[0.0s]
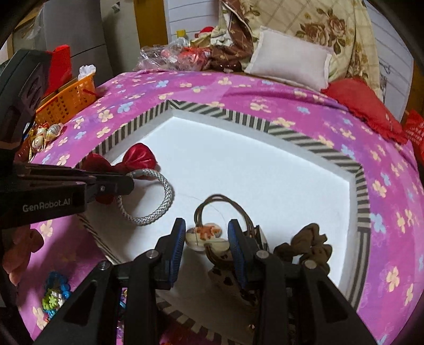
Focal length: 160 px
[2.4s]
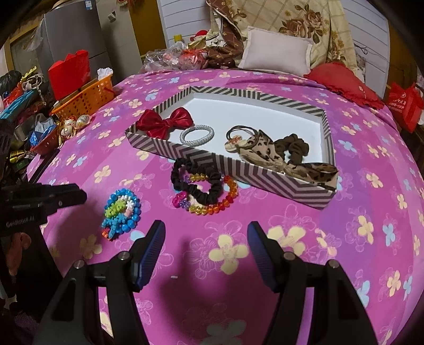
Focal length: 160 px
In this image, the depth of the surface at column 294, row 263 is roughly 65 mm.
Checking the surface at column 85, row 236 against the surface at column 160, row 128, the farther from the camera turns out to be the surface at column 160, row 128.
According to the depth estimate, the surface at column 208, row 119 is 302 mm from the camera.
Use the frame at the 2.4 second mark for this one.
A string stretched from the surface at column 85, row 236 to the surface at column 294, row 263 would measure 238 mm.
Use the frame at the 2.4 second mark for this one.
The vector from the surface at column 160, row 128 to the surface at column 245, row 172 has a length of 183 mm.
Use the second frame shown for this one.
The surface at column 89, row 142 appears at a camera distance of 343 mm.
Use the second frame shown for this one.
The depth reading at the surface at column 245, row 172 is 177 mm.
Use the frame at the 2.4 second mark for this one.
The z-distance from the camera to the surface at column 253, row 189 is 188 mm.
